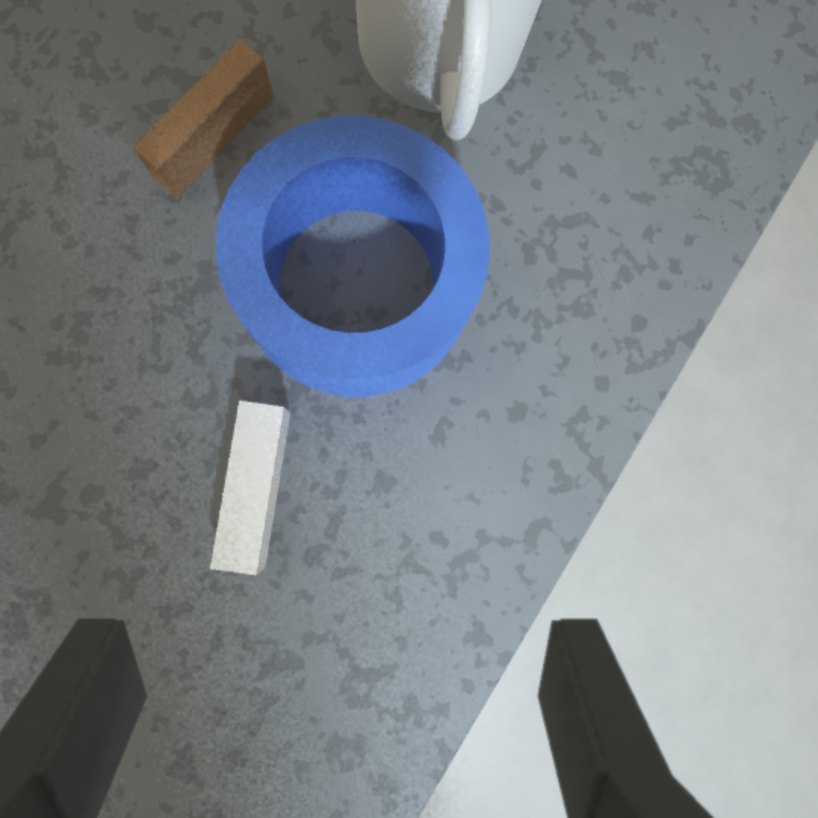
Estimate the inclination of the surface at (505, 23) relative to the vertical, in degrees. 2
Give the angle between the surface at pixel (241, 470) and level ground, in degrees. 0
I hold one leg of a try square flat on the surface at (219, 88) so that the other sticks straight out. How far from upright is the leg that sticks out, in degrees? 2
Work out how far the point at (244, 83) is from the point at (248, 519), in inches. 7.9
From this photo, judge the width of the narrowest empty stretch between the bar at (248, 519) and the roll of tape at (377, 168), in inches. 0.6
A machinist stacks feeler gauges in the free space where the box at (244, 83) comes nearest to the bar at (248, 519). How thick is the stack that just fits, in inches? 4.4
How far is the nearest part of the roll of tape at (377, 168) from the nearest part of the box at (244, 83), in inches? 1.5
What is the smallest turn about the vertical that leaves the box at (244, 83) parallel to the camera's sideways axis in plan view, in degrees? 51
